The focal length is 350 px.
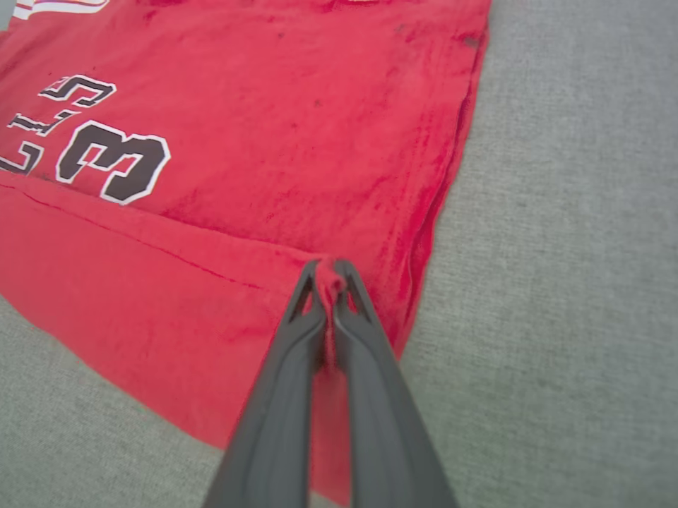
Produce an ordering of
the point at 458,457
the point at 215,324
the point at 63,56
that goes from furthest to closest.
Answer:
the point at 63,56 → the point at 215,324 → the point at 458,457

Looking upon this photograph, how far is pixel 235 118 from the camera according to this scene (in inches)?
7.32

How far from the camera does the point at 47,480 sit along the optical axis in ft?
0.478

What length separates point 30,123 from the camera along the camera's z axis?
0.733ft

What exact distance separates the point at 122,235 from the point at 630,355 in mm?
221

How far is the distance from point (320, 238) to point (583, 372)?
0.363 ft

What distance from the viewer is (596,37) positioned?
0.179 meters

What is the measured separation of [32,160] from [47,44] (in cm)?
13.6

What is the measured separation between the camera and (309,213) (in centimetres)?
15.7

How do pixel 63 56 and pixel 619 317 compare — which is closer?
pixel 619 317

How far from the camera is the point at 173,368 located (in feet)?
0.475

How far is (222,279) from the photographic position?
14.6 cm

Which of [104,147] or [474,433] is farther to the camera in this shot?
[104,147]

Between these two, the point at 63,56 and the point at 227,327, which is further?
the point at 63,56

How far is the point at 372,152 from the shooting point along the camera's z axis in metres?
0.164

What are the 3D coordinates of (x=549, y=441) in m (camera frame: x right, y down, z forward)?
(0.072, 0.064, 0.118)

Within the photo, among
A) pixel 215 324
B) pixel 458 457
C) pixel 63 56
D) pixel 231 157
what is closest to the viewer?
pixel 458 457

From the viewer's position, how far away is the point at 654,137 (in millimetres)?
150

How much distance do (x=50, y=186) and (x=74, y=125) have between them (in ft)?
0.173

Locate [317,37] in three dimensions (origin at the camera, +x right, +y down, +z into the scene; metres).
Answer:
(-0.013, -0.131, 0.203)

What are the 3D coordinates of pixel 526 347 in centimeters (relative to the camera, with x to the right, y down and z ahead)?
(6.9, 3.4, 12.8)

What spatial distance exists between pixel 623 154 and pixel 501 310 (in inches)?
3.57

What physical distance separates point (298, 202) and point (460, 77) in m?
0.104
